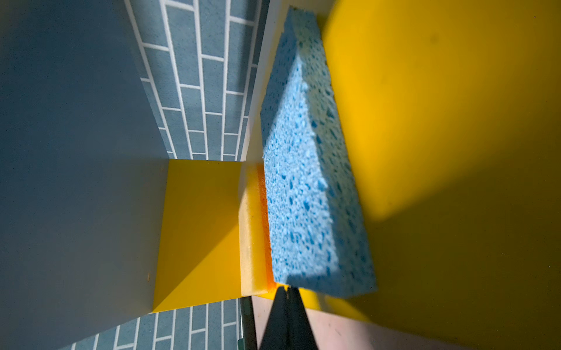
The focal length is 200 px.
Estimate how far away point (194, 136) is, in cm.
49.2
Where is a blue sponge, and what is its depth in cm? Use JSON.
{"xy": [320, 250], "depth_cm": 6.7}
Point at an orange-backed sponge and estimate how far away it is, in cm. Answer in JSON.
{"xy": [258, 282], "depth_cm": 15.4}
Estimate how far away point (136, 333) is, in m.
0.495
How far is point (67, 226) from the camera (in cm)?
11.1
